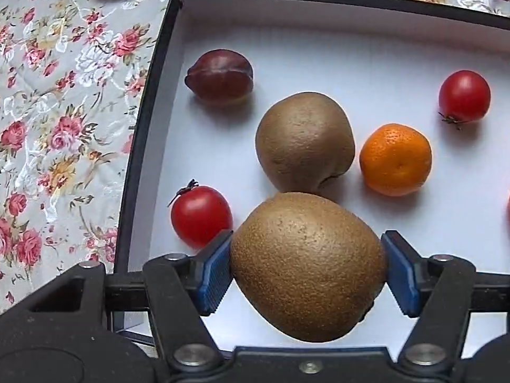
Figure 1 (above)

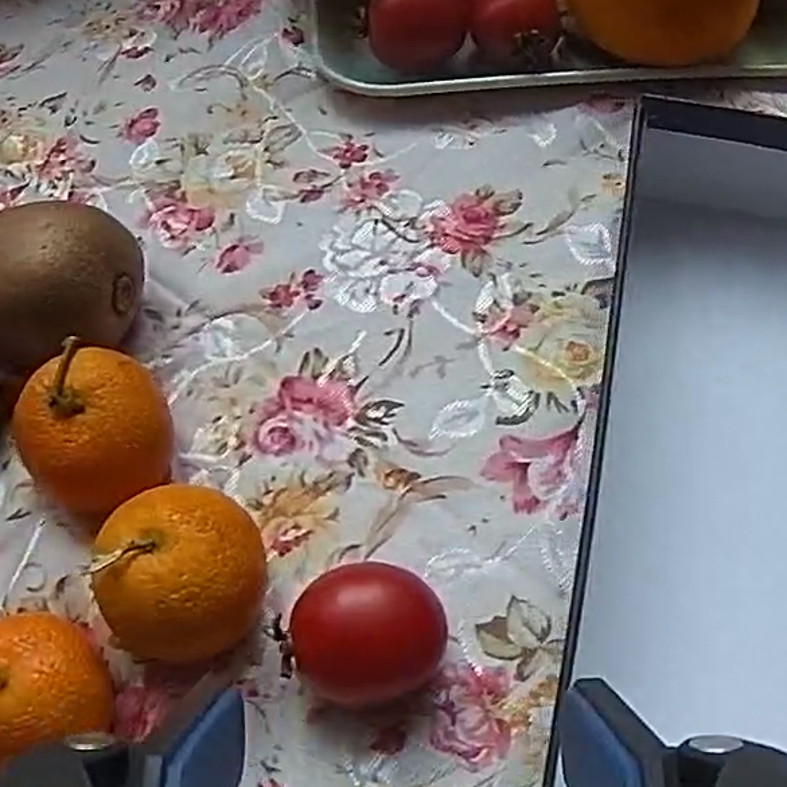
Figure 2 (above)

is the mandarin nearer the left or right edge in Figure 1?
right

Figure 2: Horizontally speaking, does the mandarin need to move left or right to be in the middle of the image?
right

